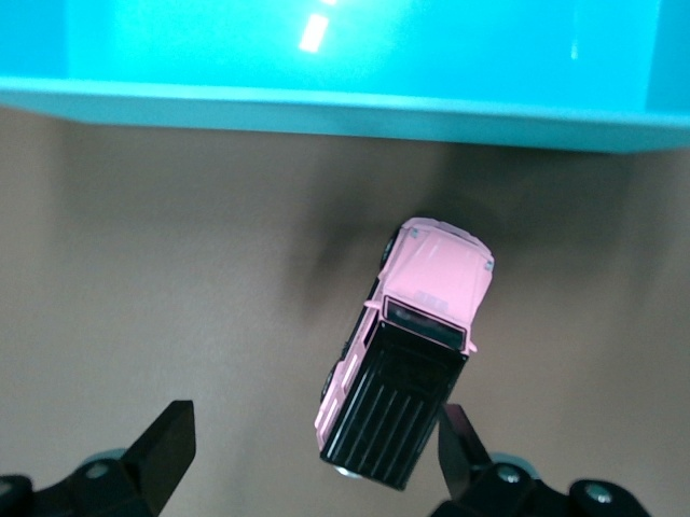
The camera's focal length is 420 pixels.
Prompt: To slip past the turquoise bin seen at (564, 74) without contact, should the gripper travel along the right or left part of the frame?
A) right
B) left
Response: B

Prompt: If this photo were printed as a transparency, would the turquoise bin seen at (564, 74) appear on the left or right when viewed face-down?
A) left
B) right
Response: A

